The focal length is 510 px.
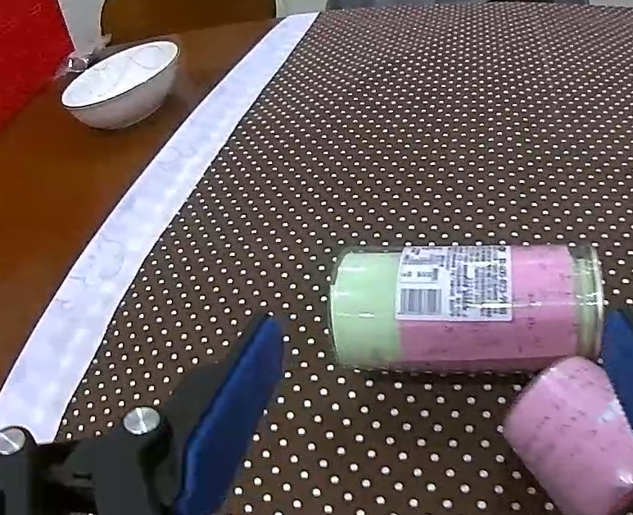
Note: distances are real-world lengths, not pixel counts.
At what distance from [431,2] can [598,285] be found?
776 mm

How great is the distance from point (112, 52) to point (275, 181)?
0.622 metres

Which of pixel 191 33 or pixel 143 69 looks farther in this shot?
pixel 191 33

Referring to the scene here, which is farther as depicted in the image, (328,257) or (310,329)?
(328,257)

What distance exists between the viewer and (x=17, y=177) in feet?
1.859

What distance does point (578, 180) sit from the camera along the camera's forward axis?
35.0 centimetres

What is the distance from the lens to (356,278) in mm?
250

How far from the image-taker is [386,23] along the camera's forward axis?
65.1 cm

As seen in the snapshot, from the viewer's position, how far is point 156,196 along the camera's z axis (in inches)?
17.95

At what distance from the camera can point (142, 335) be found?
1.113ft

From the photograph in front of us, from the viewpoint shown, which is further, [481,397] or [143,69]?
[143,69]

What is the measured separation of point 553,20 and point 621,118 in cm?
26.9

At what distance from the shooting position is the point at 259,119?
51.6 cm

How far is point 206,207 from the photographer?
0.428 m

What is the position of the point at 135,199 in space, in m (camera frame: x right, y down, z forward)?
(-0.175, -0.049, 0.460)

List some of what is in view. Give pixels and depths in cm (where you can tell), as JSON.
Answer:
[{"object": "small pink cup", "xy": [579, 445], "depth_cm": 17.4}, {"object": "white bowl", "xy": [119, 84]}, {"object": "tall pink-and-green cup", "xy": [464, 307], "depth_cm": 22.5}]

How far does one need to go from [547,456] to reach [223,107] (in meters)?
0.493

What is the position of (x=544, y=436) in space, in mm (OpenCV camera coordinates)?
(91, 79, 188)
